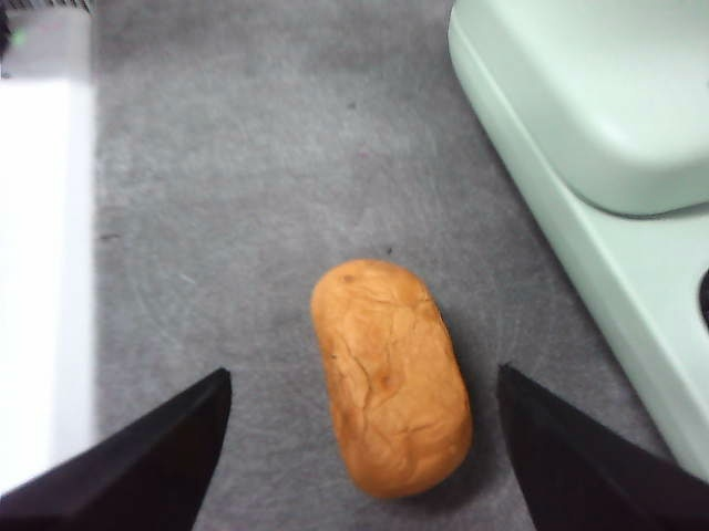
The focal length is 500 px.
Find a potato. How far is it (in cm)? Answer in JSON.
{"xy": [400, 408], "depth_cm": 16.4}
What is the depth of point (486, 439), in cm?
20.3
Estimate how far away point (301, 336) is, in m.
0.23
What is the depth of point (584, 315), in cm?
23.1
